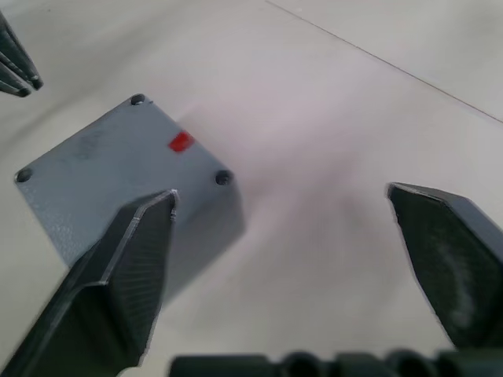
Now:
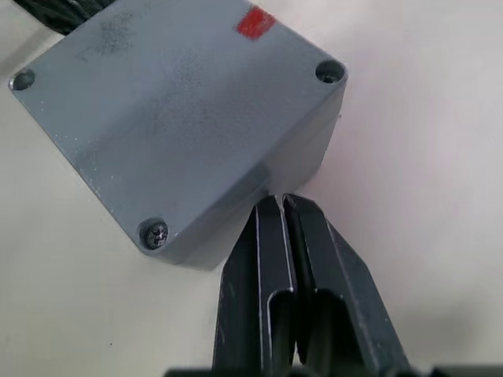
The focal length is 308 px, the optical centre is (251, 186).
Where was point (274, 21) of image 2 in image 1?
[194, 141]
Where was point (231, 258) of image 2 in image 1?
on the gripper
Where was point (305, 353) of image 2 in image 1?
on the gripper
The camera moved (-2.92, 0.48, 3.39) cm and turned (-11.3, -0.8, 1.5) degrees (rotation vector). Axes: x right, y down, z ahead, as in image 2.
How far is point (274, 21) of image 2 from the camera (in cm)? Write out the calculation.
In image 1: (194, 141)
Lens distortion: small
Corrected for the turn = (194, 141) rotated by (11.3, 0.8, -1.5) degrees = (194, 78)
Parallax in x = 194 − 274 = -80 px
Pixels from centre = 194 − 251 = -57 px
Depth = (focal length × move right − pixels from centre × move ahead) ÷ parallax = (308 × (-2.92) − (-57) × 3.39) ÷ (-80) = (-899.36 − (-193.23)) ÷ (-80) = -706.13 ÷ (-80) = 8.8 cm
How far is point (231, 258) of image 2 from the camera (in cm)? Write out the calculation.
In image 1: it moves with the camera, so can't triangulate
Estimated depth ≈ 8.0 cm
